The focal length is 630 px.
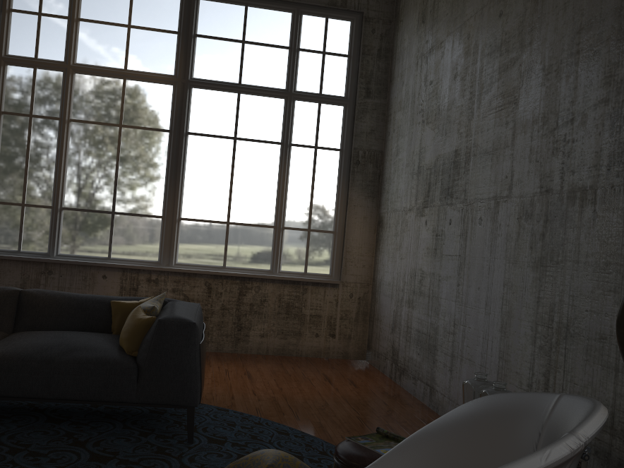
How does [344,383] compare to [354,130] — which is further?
[354,130]

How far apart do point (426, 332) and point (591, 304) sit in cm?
251

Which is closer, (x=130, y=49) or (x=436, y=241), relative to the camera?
(x=436, y=241)

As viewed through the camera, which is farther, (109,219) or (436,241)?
(109,219)

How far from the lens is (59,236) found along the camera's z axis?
7260mm

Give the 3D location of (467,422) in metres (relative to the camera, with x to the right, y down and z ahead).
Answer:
(0.54, 0.65, 2.17)

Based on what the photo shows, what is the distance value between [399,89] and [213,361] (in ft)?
12.6

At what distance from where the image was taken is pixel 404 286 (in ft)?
21.9

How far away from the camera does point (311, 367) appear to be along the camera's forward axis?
7.11m

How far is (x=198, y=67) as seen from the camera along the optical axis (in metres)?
7.56

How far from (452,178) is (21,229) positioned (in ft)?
16.1

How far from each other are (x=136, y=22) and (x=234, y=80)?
1.32 metres

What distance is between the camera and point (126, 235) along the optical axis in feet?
24.3

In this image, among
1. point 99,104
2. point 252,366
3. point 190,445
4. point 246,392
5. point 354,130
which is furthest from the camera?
point 354,130

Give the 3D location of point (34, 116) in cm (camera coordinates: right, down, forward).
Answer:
(-322, -136, 721)

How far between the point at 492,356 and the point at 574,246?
123cm

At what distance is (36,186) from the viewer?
23.7ft

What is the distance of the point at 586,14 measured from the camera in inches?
151

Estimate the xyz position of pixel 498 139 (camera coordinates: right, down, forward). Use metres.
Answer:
(1.43, -0.73, 4.84)

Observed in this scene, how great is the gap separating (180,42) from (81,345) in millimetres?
4467

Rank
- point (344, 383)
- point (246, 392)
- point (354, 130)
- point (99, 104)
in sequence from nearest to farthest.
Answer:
point (246, 392), point (344, 383), point (99, 104), point (354, 130)

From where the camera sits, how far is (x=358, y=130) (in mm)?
7850

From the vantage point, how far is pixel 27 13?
7.21m
